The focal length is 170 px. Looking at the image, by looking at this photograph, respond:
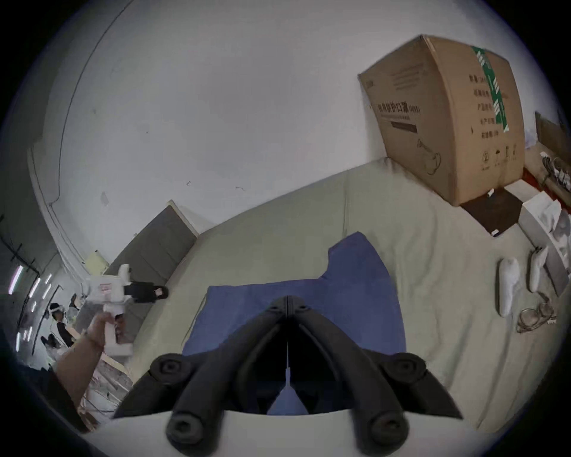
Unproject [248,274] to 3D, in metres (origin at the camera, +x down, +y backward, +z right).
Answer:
(0.159, -0.571, -0.131)

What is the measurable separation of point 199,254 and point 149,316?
50.4cm

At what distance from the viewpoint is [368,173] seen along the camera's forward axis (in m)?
0.753

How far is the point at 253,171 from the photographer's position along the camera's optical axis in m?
0.984

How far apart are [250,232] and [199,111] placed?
80.7cm

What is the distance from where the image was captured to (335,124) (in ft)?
2.534

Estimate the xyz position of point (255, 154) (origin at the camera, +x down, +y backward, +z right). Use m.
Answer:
(-0.435, -0.920, -0.177)

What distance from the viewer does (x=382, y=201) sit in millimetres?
531

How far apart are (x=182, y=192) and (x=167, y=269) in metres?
0.575

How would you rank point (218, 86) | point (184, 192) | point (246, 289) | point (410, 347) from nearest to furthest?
point (410, 347) < point (246, 289) < point (218, 86) < point (184, 192)

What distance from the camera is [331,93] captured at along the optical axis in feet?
2.217

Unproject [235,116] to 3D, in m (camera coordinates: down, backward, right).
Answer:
(-0.632, -0.792, -0.282)

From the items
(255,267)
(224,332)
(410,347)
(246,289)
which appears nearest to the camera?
(410,347)

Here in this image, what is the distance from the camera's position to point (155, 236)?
941 mm

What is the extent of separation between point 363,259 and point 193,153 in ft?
3.674

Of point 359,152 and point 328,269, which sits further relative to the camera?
point 359,152

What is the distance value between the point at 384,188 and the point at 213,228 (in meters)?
1.165

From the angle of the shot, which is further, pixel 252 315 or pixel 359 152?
pixel 359 152

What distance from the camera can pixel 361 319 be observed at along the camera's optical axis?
281mm

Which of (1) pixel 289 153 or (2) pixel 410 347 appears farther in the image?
(1) pixel 289 153

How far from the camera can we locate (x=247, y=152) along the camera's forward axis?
3.012ft

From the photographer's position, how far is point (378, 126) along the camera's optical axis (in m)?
0.736

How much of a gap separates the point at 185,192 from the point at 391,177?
130.8cm
